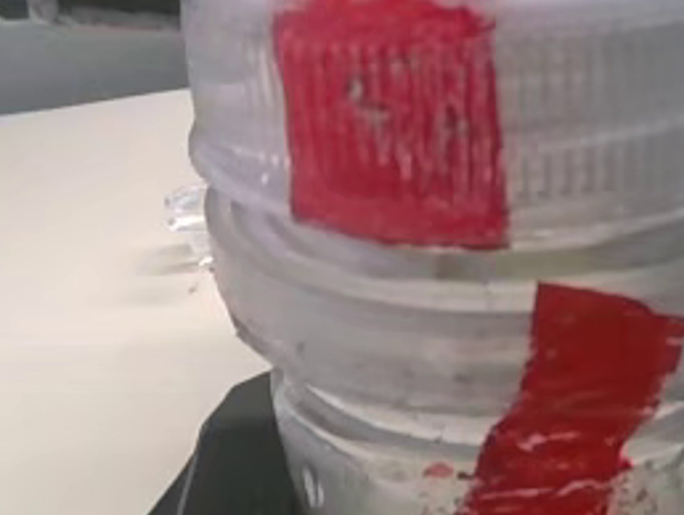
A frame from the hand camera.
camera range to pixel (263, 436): 72 millimetres
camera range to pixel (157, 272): 439 millimetres
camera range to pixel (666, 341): 54 millimetres
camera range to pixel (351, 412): 60 millimetres
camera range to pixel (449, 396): 56 millimetres
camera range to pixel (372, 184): 54 millimetres
